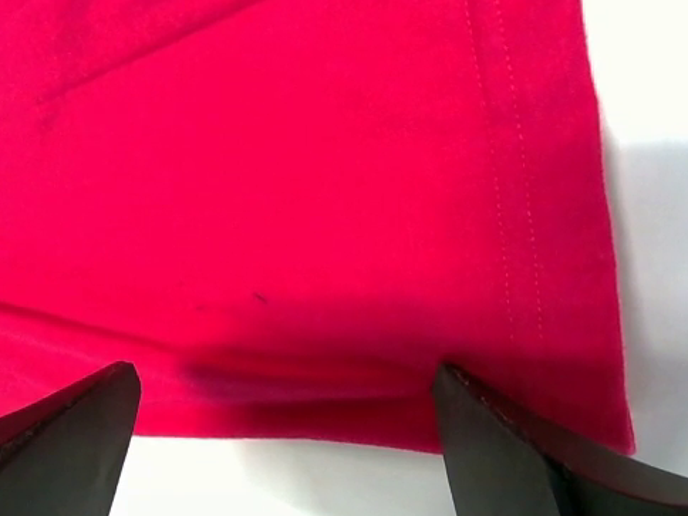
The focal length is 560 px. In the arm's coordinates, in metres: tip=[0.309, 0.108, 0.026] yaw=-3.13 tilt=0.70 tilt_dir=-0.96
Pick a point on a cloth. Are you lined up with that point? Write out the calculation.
Cloth: pixel (283, 186)
Spot straight below the gripper: (307, 360)
Gap right in the image ≈ -0.007 m
Gap up in the image ≈ 0.048 m
Image right, in the arm's axes = (cos(yaw), sin(yaw)) = (cos(-3.13), sin(-3.13)) = (-1.000, -0.012)
Image up, in the arm's axes = (-sin(yaw), cos(yaw)) = (0.012, -1.000)
Move = gap right · image right + gap up · image up = -0.007 · (-1.000, -0.012) + 0.048 · (0.012, -1.000) = (0.008, -0.048) m
Target = tip + move = (0.309, 0.108) + (0.008, -0.048) = (0.317, 0.060) m
Distance to move = √(0.008² + (-0.048)²) = 0.049 m
Lined up (within 0.02 m)? 0.049 ≥ 0.02, so no
